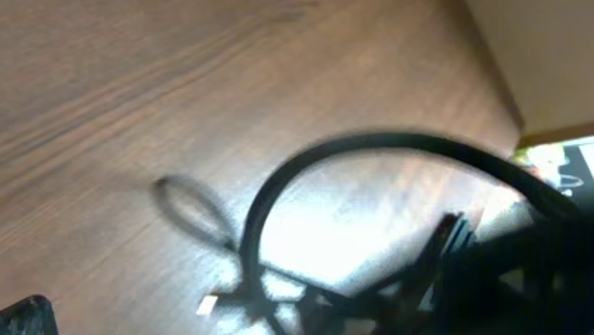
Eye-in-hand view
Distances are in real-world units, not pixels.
The point at (x=572, y=58) lies at a distance from the point at (x=11, y=291) of about 83.7 cm.
The estimated depth of the point at (x=438, y=75) from the camera is 67.5 cm.
The point at (x=572, y=58) sits 76.3 cm from the camera.
Seen from the camera, the point at (x=442, y=208) lies at a depth of 60.8 cm.
